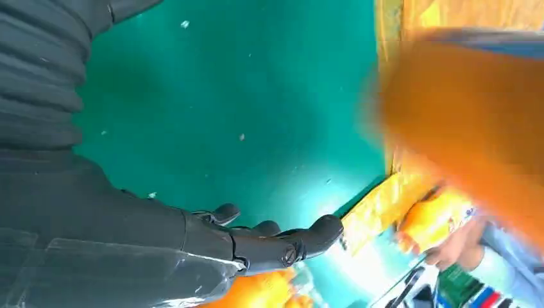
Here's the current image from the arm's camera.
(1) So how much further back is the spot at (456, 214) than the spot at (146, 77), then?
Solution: Roughly 29.6 centimeters
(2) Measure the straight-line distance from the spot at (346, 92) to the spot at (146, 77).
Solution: Roughly 19.9 centimeters
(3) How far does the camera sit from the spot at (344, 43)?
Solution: Roughly 26.4 centimeters
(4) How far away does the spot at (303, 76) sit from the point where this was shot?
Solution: Roughly 25.7 centimeters
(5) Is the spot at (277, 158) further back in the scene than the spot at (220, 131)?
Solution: Yes
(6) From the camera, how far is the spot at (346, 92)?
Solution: Roughly 29.7 centimeters
